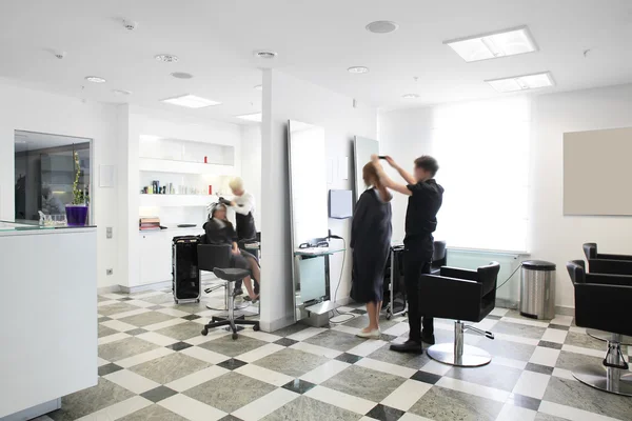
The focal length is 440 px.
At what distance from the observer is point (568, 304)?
5320mm

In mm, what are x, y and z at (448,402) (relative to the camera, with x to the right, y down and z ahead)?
(892, 1297, 2957)

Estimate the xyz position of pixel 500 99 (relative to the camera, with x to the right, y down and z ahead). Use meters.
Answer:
(2.43, -1.46, 5.77)

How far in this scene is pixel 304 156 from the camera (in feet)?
15.9

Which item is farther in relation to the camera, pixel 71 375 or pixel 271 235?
pixel 271 235

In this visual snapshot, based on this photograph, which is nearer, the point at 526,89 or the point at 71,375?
the point at 71,375

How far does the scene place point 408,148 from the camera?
6.46 metres

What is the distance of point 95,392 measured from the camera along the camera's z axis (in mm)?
3113

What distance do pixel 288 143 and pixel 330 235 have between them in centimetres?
129

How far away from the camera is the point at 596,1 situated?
9.75 feet

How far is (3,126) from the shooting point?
17.0 feet

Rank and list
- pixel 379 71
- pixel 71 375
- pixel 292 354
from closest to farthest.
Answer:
pixel 71 375 < pixel 292 354 < pixel 379 71

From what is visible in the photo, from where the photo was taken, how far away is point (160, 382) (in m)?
3.29

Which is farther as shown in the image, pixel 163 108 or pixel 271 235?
pixel 163 108

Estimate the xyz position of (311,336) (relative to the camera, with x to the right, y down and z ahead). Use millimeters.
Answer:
(-48, 1262, 4395)

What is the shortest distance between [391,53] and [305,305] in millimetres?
2725

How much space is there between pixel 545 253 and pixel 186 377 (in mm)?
4465

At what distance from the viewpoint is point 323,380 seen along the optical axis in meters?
3.32

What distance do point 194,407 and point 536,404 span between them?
2277 mm

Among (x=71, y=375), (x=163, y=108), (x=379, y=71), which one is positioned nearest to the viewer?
(x=71, y=375)

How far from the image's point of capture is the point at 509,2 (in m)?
3.00

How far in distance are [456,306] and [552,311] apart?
240 cm

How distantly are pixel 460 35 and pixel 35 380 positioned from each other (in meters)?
3.89
